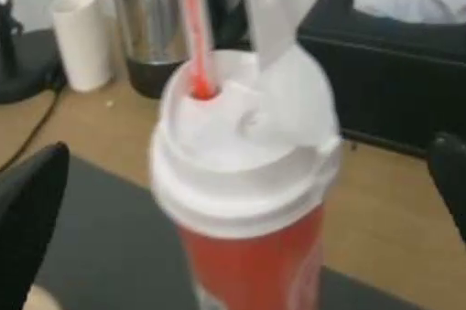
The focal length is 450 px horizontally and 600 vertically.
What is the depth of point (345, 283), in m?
0.37
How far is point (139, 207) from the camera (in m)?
0.47
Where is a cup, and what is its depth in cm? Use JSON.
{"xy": [77, 11], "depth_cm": 59.5}
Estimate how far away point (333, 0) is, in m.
0.50
